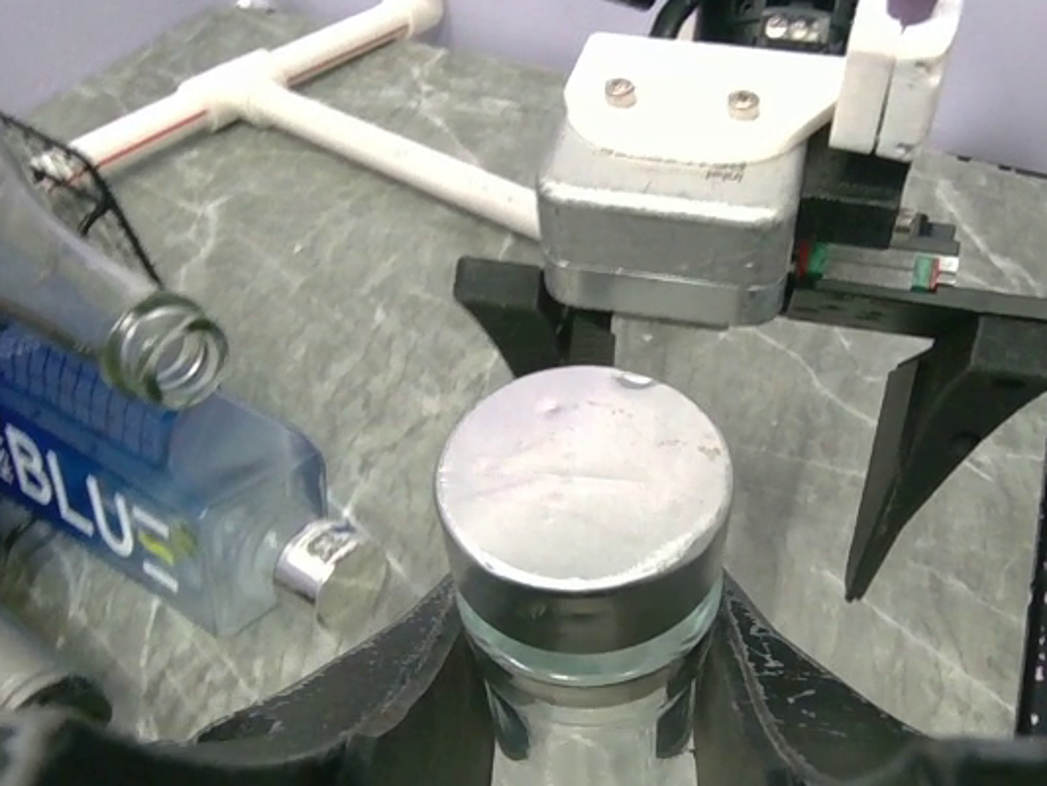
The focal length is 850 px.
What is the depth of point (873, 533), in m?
0.252
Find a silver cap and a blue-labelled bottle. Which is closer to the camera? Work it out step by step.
Silver cap: pixel (588, 476), depth ≈ 9.2 cm
Blue-labelled bottle: pixel (181, 490), depth ≈ 28.5 cm
Depths: 9.2 < 28.5
Closer to the camera: silver cap
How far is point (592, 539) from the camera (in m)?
0.088
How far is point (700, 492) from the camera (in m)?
0.091
